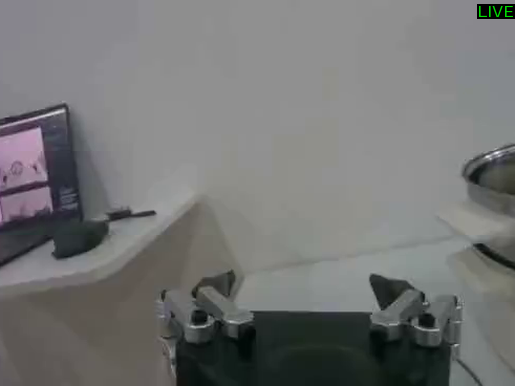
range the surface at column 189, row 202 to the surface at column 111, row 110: 0.274 m
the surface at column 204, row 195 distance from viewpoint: 0.777 m
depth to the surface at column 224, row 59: 0.691 m
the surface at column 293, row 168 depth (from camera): 0.718 m
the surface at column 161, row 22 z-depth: 0.702 m
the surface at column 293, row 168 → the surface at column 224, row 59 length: 0.256 m
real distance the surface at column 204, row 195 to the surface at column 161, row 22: 0.359 m
